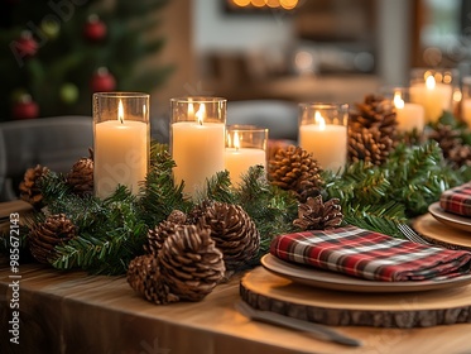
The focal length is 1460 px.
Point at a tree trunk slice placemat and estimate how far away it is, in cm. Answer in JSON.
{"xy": [384, 305], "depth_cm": 153.3}
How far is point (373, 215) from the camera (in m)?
1.862
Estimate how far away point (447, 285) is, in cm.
155.3
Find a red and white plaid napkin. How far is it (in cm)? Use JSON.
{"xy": [371, 254], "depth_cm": 161.1}
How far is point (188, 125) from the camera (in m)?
1.811
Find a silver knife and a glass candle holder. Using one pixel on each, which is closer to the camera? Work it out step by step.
Silver knife: at (296, 324), depth ~ 149.6 cm
Glass candle holder: at (120, 140), depth ~ 177.6 cm
Comparison: 149.6 < 177.6
Answer: silver knife
